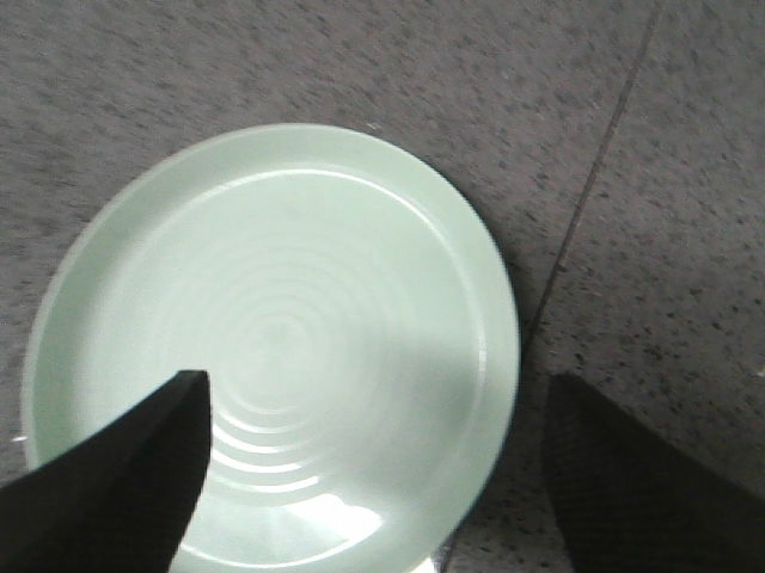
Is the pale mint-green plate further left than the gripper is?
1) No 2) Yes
2

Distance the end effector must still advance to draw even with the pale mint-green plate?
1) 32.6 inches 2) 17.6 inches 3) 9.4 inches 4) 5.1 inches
4

